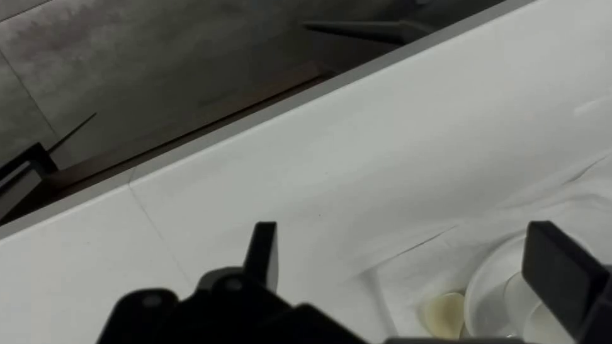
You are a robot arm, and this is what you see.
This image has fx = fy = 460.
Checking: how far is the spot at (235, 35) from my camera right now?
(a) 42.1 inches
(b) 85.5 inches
(a)
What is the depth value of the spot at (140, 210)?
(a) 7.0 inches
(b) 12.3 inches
(b)
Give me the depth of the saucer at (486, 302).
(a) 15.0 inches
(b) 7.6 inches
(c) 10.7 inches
(a)
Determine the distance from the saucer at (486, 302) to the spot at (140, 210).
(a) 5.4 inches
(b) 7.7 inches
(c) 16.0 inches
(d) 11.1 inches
(d)
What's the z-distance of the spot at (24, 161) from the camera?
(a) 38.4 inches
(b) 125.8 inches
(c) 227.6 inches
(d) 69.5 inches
(a)
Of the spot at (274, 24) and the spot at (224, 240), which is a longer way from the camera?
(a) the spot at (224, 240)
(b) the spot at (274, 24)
(b)
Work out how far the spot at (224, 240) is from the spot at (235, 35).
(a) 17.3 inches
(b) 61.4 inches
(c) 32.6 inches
(c)
